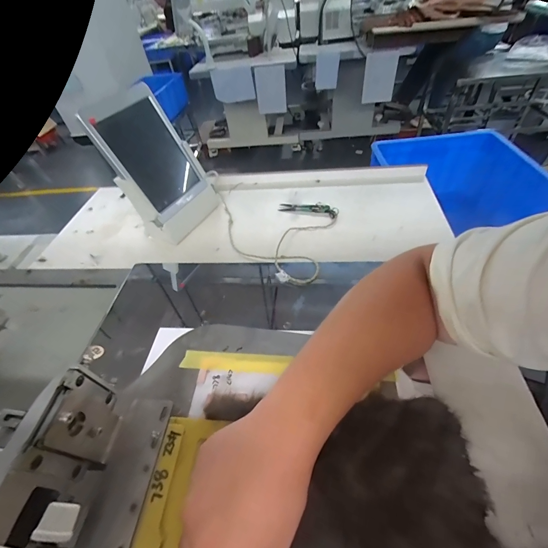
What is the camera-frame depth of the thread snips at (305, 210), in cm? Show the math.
Edge pixels: (280, 204), (338, 213)
Real size across the view: about 12.3 cm
Size in the image = sqrt((338 - 280)^2 + (213 - 204)^2) = 59 px
Focal length: about 290 px
Distance from the camera = focal length * real size / size in the image = 290 * 12.3 / 59 = 60.5 cm
